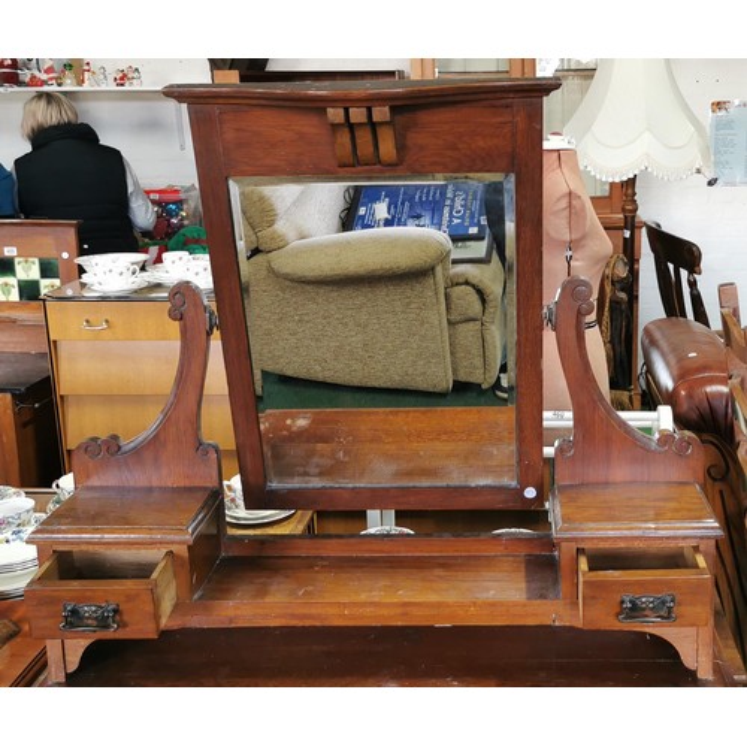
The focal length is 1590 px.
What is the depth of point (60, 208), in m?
5.351
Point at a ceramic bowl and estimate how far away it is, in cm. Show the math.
Position in the image: (111, 260)
Endpoints: (76, 262), (147, 256)
Size in the image = √((147 - 76)² + (262 - 256)²) = 71 px
Actual size ≈ 19.7 cm
Distance = focal length × actual size / size in the image = 1590 × 19.7 / 71 = 441.2 cm
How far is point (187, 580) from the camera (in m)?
2.554
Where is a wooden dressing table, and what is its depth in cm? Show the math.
Position in the image: (380, 581)
Endpoints: (81, 444), (696, 474)
Size in the image = √((696 - 81)² + (474 - 444)²) = 616 px
Actual size ≈ 98.7 cm
Distance = focal length × actual size / size in the image = 1590 × 98.7 / 616 = 254.8 cm
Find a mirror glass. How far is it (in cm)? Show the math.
Position in the image: (381, 329)
Endpoints: (345, 183), (417, 484)
Size in the image = √((417 - 345)² + (484 - 183)²) = 309 px
Actual size ≈ 50.8 cm
Distance = focal length × actual size / size in the image = 1590 × 50.8 / 309 = 261.4 cm
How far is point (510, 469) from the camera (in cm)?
265.9
